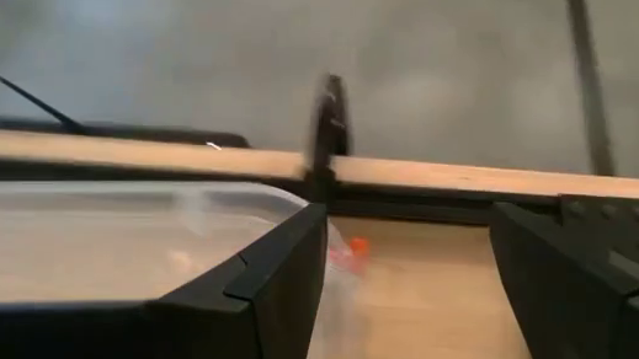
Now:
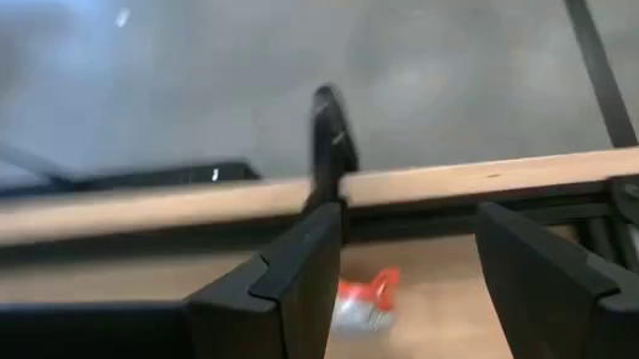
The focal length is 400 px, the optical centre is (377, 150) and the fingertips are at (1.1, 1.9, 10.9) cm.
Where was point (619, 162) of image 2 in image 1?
[573, 183]
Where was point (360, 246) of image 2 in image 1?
[340, 217]
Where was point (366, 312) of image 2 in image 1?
[334, 273]
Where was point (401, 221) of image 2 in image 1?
[380, 202]
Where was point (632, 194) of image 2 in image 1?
[573, 210]
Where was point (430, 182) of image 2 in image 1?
[411, 174]
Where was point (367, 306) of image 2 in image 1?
[336, 268]
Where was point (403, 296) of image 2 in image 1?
[371, 266]
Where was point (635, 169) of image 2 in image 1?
[584, 191]
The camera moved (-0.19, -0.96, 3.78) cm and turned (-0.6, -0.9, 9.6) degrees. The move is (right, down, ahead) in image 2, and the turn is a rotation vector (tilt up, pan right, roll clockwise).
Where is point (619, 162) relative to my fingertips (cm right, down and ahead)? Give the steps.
Same point in image 1: (573, 183)
Lens distortion: small
With the camera's turn undone = (573, 183) rotated by (0.6, 0.9, -9.6) degrees = (583, 145)
Disparity in x = 583 − 619 = -36 px
Pixels from centre = 583 − 377 = 206 px
Depth = (focal length × move right − pixels from centre × move ahead) / disparity = (400 × (-0.19) − 206 × 3.78) / (-36) = (-76 − 778.68) / (-36) = -854.68 / (-36) = 23.7 cm
Right of the camera ≈ 14.5 cm
Down from the camera ≈ 0.8 cm
Offset = (right, down, depth) − fingertips = (14.5, 0.8, 23.7) − (1.1, 1.9, 10.9) = (13.4, -1.1, 12.8) cm
Between the fingers? no
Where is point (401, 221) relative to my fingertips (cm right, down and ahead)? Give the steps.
Same point in image 1: (380, 202)
Lens distortion: small
With the camera's turn undone = (380, 202) rotated by (0.6, 0.9, -9.6) degrees = (395, 196)
Disparity in y = 196 − 221 = -25 px
Pixels from centre = 196 − 150 = 46 px
Depth = (focal length × move down − pixels from centre × move ahead) / disparity = (400 × (-0.96) − 46 × 3.78) / (-25) = (-384 − 173.88) / (-25) = -557.88 / (-25) = 22.3 cm
Right of the camera = (x − centre x) × depth / focal length = (401 − 377) × 22.3 / 400 = 1.3 cm
Down from the camera = (y − centre y) × depth / focal length = (221 − 150) × 22.3 / 400 = 4.0 cm
Offset = (right, down, depth) − fingertips = (1.3, 4.0, 22.3) − (1.1, 1.9, 10.9) = (0.2, 2.1, 11.4) cm
Between the fingers? no
